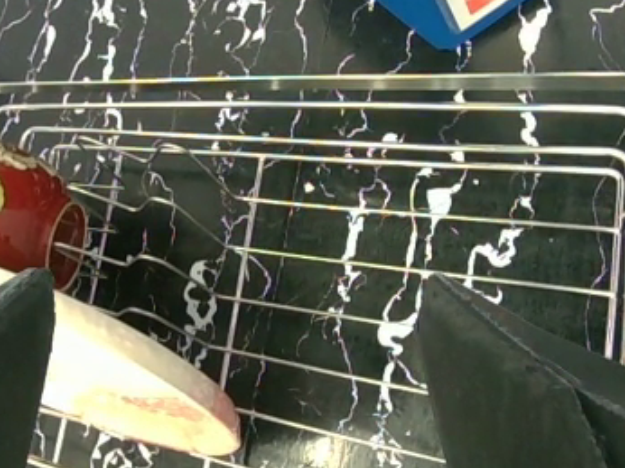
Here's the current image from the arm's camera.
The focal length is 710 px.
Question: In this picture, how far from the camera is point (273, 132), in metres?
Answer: 0.454 metres

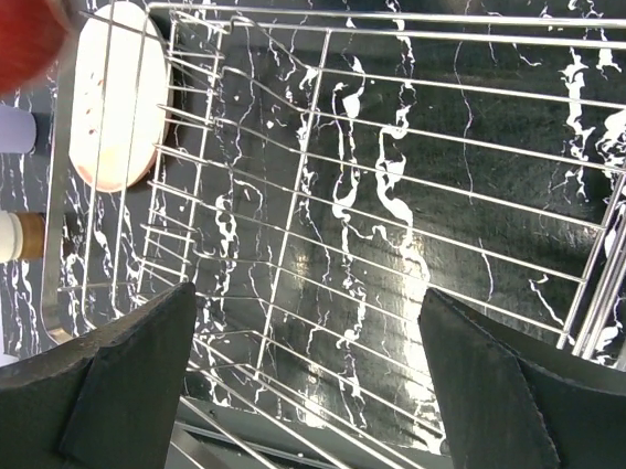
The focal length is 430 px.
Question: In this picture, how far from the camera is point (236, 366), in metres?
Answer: 0.403 metres

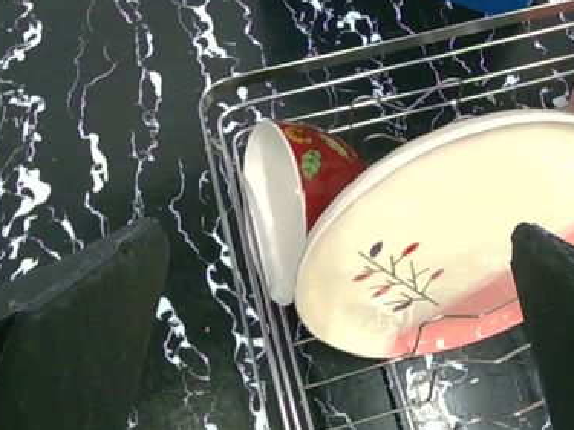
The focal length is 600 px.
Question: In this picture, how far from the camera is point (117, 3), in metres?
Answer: 0.546 metres

